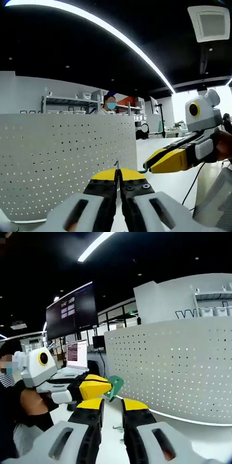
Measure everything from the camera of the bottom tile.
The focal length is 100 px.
### Which is further off, the big screen seen at (71, 309) or the white perforated mounting plate seen at (182, 367)?
[A] the big screen
[B] the white perforated mounting plate
A

### The loose green hook seen at (119, 428) and the laptop seen at (77, 355): which is further from the camera?
[A] the loose green hook
[B] the laptop
B

### Could you estimate how far the surface at (112, 312) is from the camera?
[A] 1.035 m
[B] 0.492 m
[C] 2.177 m
[D] 4.576 m
D

### how far away is the surface at (133, 308) from the camera in this shot
[A] 3.764 m
[B] 1.912 m
A

